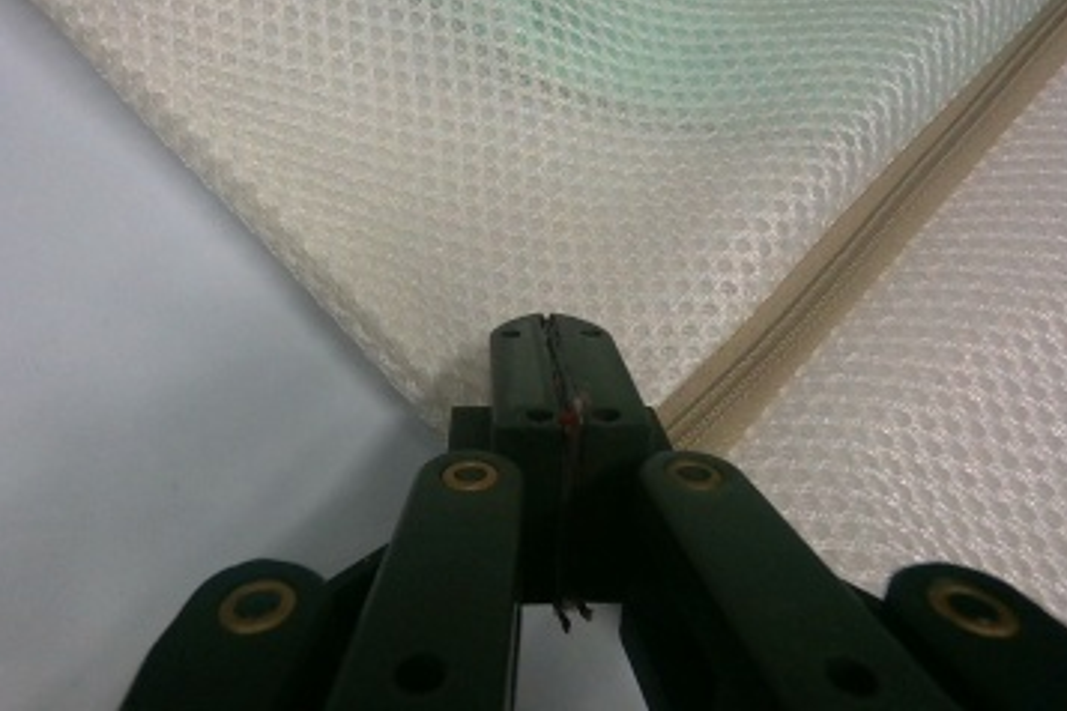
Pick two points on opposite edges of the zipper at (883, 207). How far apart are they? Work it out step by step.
Real size: about 1.3 cm
Opposite edges: (867, 191), (912, 235)
Size in the image = sqrt((912 - 867)^2 + (235 - 191)^2) = 63 px
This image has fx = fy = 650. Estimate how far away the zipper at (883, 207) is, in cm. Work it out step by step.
Depth = focal length * real size / size in the image = 650 * 1.3 / 63 = 13.4 cm
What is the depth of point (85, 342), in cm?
11.2
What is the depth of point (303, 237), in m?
0.119
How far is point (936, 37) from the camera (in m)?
0.144
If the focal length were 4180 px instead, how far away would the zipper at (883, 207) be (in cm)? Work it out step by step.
Depth = focal length * real size / size in the image = 4180 * 1.3 / 63 = 86.3 cm
